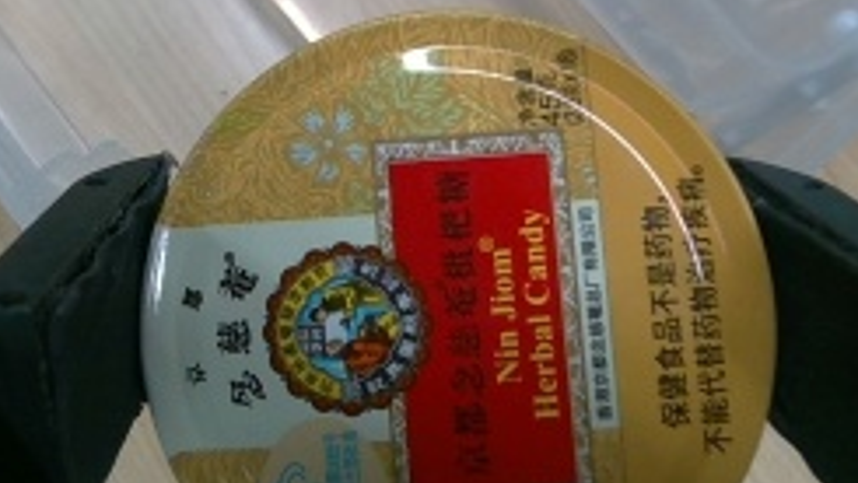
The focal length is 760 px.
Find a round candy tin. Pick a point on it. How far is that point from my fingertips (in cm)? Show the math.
Where the fingertips would meet: at (433, 197), depth ~ 11.2 cm
Round candy tin: at (460, 337), depth ~ 7.2 cm
Ahead = object depth - fingertip depth = 7.2 - 11.2 = -4.0 cm
Right of the fingertips ~ -0.1 cm
Down from the fingertips ~ 1.1 cm
Distance = sqrt(ahead**2 + right**2 + down**2) = sqrt((-4.0)**2 + (-0.1)**2 + 1.1**2) = 4.1 cm
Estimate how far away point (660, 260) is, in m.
0.072
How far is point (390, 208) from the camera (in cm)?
7.3
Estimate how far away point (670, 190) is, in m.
0.073
